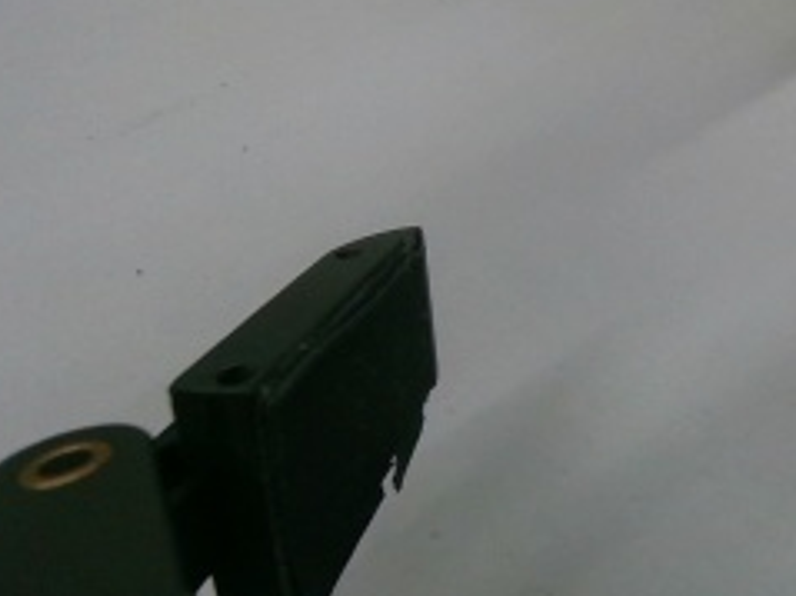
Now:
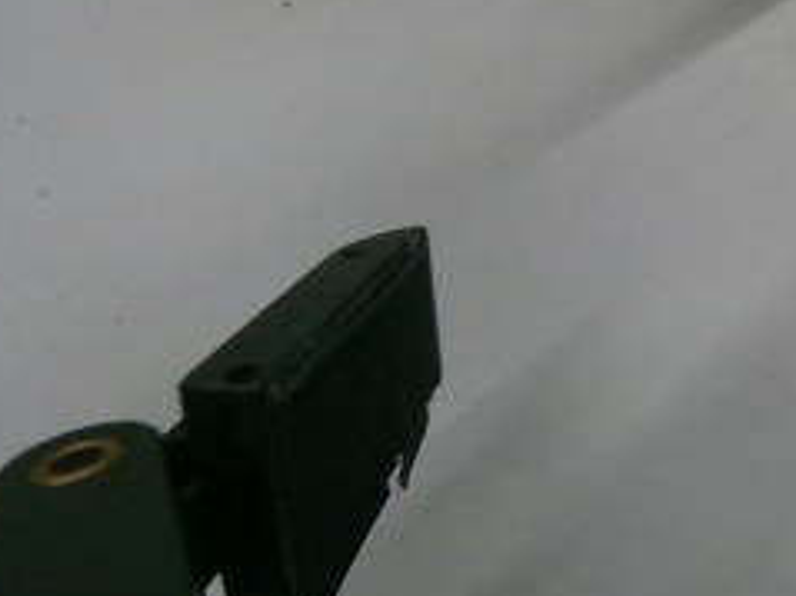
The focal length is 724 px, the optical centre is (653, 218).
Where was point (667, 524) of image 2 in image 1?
out of view
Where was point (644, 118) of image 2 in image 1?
[787, 111]
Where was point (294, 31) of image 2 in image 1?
[455, 17]
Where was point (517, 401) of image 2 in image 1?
[677, 367]
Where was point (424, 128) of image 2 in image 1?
[579, 110]
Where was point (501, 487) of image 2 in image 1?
[664, 446]
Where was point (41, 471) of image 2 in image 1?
on the gripper
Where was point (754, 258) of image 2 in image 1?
out of view
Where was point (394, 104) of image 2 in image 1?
[550, 88]
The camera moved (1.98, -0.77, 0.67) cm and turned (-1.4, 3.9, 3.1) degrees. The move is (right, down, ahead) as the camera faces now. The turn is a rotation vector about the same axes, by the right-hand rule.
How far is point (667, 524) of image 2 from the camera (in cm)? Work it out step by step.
Same point in image 1: out of view, so can't triangulate
Depth by eye ≈ 11.3 cm
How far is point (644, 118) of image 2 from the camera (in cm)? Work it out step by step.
Same point in image 1: (787, 111)
Lens distortion: small
Without the rotation = (787, 111) rotated by (1.4, -3.9, -3.1) degrees = (731, 88)
Shift in x = 731 − 644 = 87 px
Pixels from centre = 731 − 653 = 78 px
Depth = (focal length × move right − pixels from centre × move ahead) ÷ shift = (724 × 1.98 − 78 × 0.67) ÷ 87 = (1433.52 − 52.26) ÷ 87 = 1381.26 ÷ 87 = 15.9 cm
